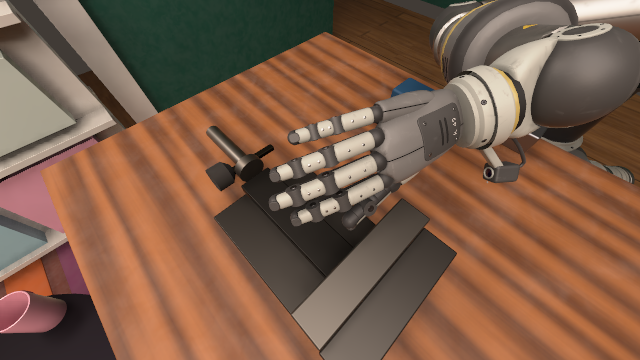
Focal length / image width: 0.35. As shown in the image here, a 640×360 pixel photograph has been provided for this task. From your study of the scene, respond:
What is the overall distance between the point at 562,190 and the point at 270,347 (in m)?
0.498

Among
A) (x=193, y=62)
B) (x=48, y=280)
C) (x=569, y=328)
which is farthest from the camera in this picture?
(x=193, y=62)

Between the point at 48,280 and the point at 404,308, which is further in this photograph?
the point at 48,280

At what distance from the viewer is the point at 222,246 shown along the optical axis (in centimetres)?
34.4

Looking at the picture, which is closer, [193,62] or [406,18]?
[193,62]

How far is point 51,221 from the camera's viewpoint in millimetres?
1041

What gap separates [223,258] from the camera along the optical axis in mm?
334

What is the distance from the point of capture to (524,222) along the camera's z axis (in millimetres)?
363

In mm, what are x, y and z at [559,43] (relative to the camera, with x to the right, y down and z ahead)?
(170, -97, 172)

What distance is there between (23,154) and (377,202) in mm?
1272

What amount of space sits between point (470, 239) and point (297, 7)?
185.1 cm

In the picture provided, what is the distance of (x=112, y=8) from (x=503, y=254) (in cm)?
157.6

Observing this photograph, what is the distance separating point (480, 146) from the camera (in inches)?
7.70

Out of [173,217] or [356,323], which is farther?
[173,217]

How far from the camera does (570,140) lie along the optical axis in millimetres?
737

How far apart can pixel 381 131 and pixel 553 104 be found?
0.425ft

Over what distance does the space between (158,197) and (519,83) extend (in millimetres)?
466

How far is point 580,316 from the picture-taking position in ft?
0.966

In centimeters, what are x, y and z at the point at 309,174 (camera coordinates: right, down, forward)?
(-1.7, -0.9, 39.1)

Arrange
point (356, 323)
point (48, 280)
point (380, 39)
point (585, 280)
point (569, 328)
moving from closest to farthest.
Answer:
point (356, 323)
point (569, 328)
point (585, 280)
point (48, 280)
point (380, 39)

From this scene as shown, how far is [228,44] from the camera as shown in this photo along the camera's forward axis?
147.1 centimetres

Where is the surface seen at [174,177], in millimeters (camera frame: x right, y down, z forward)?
(-247, -4, 410)

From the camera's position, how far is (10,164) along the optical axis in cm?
82.4
